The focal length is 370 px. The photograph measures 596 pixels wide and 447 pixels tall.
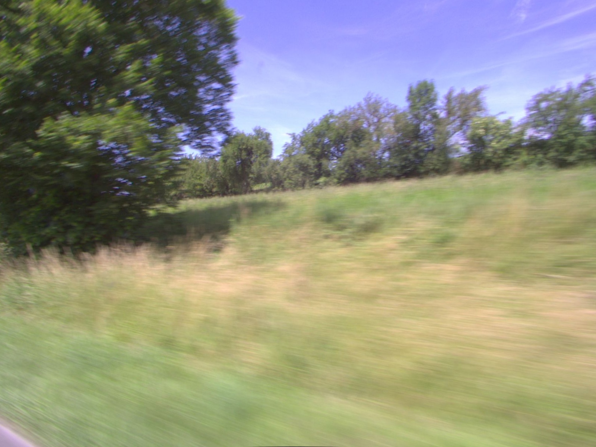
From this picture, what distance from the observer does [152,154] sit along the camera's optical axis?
29.9ft

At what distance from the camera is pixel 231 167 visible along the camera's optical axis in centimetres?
4096

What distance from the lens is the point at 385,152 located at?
103 ft

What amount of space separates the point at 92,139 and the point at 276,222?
518 centimetres

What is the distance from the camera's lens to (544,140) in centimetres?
2369

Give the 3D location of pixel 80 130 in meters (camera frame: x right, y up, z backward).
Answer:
(-4.70, 1.92, -7.87)

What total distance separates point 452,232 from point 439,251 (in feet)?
1.42

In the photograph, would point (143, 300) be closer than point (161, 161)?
Yes

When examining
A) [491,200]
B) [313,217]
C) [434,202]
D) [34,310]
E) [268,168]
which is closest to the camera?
[34,310]

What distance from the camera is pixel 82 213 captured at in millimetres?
10752

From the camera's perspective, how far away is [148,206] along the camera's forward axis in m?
11.2

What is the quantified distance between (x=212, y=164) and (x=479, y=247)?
40912mm

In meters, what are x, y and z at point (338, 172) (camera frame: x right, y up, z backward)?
(3.64, 4.41, -32.82)

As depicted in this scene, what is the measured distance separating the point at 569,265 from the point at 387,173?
83.3 ft

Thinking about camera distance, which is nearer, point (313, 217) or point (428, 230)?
point (428, 230)

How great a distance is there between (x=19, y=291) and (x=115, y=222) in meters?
3.18

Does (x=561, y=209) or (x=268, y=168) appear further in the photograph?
(x=268, y=168)

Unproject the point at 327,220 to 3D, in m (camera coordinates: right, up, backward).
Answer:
(0.79, 0.07, -9.85)

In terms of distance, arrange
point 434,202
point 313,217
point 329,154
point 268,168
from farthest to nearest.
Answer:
point 268,168
point 329,154
point 313,217
point 434,202

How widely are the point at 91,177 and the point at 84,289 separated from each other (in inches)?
202

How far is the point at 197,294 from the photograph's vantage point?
5314 millimetres

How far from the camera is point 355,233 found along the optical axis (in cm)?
930

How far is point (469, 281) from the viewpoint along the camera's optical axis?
5.30m
